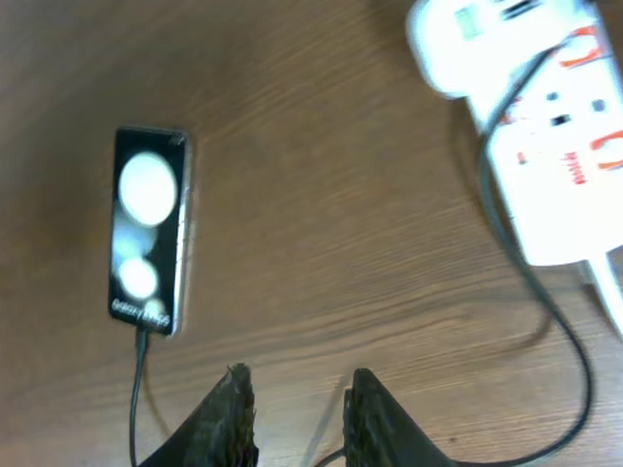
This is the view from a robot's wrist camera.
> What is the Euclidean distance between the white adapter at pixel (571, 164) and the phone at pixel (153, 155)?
27.8cm.
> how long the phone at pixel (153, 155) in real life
16.2cm.
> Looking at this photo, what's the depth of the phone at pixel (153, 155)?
32.6cm.
